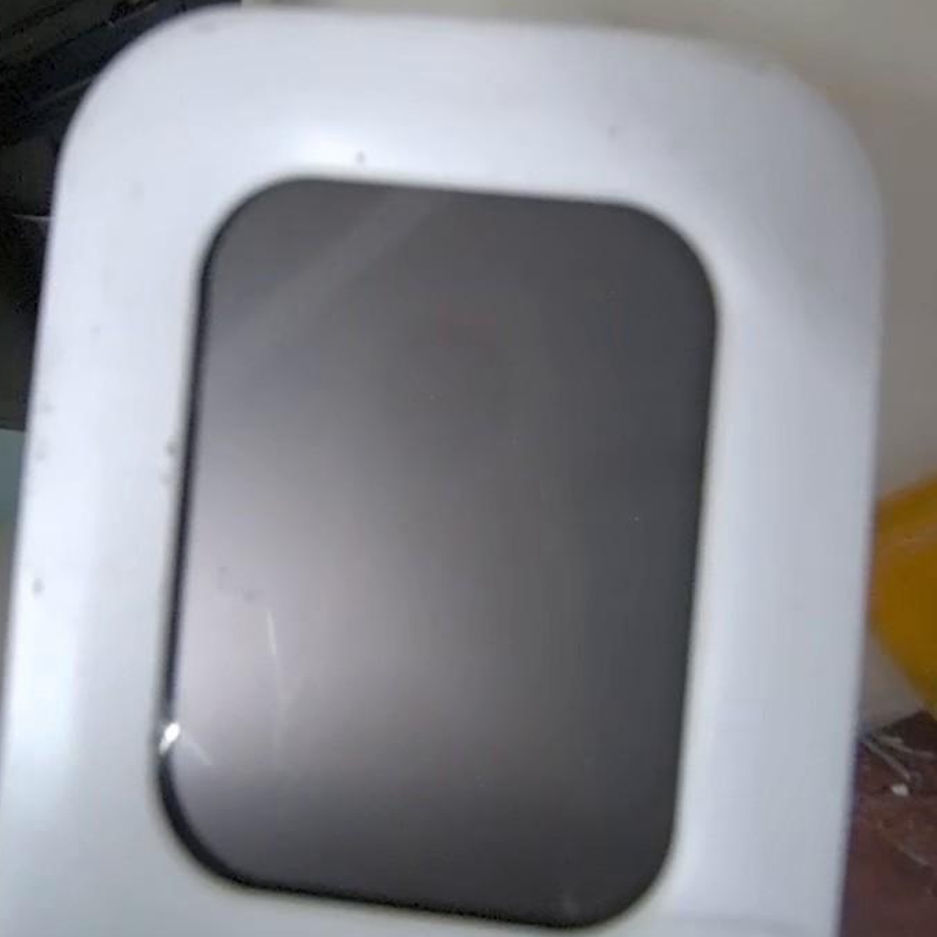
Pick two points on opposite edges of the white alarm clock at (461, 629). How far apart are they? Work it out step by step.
True size: about 6.5 cm
Opposite edges: (14, 596), (858, 659)
Size in pixels = sqrt((858 - 14)^2 + (659 - 596)^2) = 846 px
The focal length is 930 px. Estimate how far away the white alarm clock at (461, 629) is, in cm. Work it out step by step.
Depth = focal length * true size / size in pixels = 930 * 6.5 / 846 = 7.1 cm
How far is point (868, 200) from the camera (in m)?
0.071
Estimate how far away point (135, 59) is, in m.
0.073
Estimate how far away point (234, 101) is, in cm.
7.3
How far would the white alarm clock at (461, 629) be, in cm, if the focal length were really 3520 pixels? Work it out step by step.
Depth = focal length * true size / size in pixels = 3520 * 6.5 / 846 = 27.0 cm
